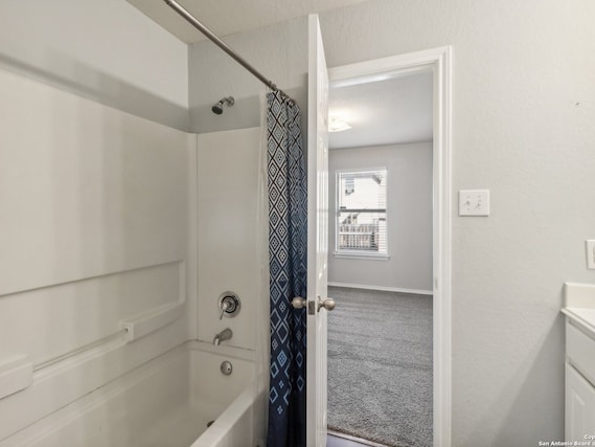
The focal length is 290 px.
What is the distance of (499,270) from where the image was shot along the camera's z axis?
137 centimetres

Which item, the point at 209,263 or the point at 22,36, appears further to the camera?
the point at 209,263

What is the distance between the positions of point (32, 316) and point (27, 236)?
30 cm

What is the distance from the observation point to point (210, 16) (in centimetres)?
172

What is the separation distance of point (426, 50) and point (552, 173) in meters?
0.82

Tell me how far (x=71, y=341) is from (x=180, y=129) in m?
1.37

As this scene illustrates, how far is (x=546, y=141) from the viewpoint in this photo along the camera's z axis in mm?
1311

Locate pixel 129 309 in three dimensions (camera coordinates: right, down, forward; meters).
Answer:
(-0.84, 0.43, 1.44)

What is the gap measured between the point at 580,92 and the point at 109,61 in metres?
2.24

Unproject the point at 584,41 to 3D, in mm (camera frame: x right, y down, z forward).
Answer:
(1237, -786, 1271)

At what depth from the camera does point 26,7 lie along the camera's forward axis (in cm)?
118

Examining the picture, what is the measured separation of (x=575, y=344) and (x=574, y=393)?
0.64ft

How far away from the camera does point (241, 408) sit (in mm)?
1286

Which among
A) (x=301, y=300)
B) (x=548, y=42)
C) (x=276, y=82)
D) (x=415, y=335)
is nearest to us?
(x=301, y=300)

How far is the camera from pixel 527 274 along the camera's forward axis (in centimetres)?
134

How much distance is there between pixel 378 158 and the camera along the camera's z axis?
4.93m

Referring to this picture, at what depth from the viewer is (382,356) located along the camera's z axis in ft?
8.78

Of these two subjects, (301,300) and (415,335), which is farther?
(415,335)

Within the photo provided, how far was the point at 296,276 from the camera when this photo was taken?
150 centimetres

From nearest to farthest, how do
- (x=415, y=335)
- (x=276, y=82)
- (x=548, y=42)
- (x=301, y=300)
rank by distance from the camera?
(x=301, y=300)
(x=548, y=42)
(x=276, y=82)
(x=415, y=335)

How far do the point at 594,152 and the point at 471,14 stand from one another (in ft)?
2.74

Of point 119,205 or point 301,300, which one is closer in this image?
point 301,300

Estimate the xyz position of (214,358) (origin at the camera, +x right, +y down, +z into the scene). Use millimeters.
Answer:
(-499, 811, 1737)
